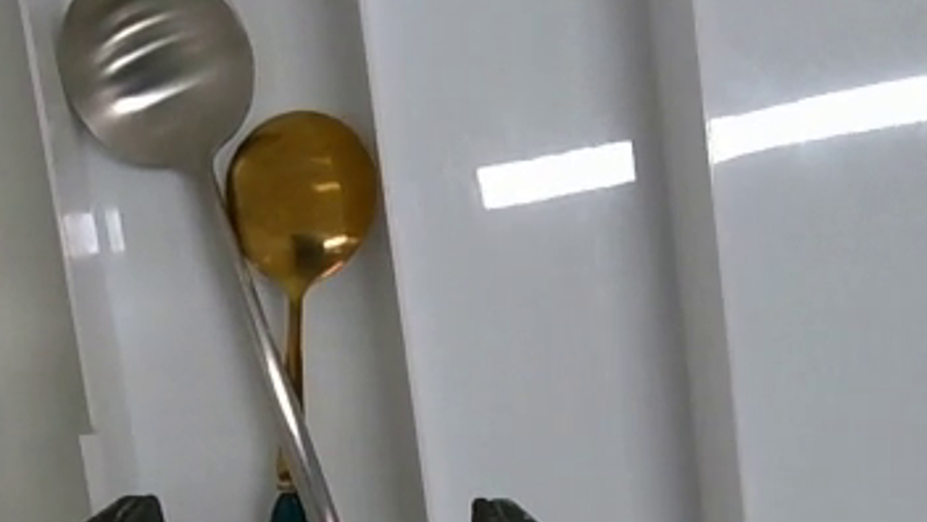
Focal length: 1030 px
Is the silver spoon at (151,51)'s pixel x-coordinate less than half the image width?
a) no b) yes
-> b
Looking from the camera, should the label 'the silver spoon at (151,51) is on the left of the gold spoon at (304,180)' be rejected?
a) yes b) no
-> b
